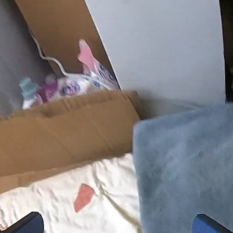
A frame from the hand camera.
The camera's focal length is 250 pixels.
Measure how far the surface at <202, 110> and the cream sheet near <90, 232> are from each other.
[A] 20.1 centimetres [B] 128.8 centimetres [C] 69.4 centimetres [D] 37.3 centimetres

[D] 37.3 centimetres

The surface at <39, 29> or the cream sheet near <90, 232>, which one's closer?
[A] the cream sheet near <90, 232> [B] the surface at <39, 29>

[A] the cream sheet near <90, 232>

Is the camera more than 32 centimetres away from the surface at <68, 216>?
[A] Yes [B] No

[A] Yes

